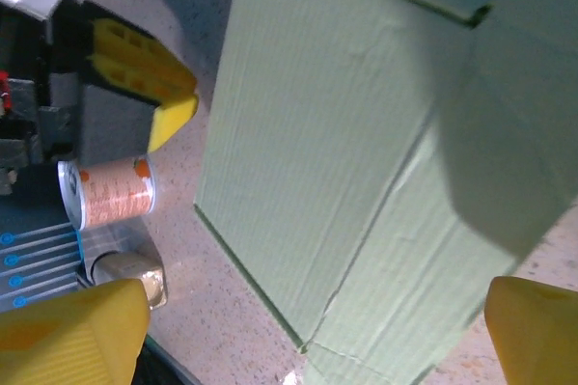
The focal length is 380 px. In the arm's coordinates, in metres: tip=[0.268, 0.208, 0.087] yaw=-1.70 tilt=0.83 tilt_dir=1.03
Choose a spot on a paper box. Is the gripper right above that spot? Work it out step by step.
Paper box: at (328, 124)
Going straight down, the gripper lands at: (399, 252)
Offset right in the image ≈ -0.027 m
Offset up in the image ≈ 0.039 m
Image right, in the arm's axes = (cos(yaw), sin(yaw)) = (cos(-1.70), sin(-1.70)) = (-0.129, -0.992)
Image up, in the arm's axes = (-sin(yaw), cos(yaw)) = (0.992, -0.129)
Move = offset right · image right + offset up · image up = -0.027 · (-0.129, -0.992) + 0.039 · (0.992, -0.129) = (0.042, 0.022) m
Goal = tip + move = (0.268, 0.208) + (0.042, 0.022) = (0.310, 0.230) m
Length of the move = √(0.042² + 0.022²) = 0.047 m
Lined up (within 0.02 m)? 0.047 ≥ 0.02, so no
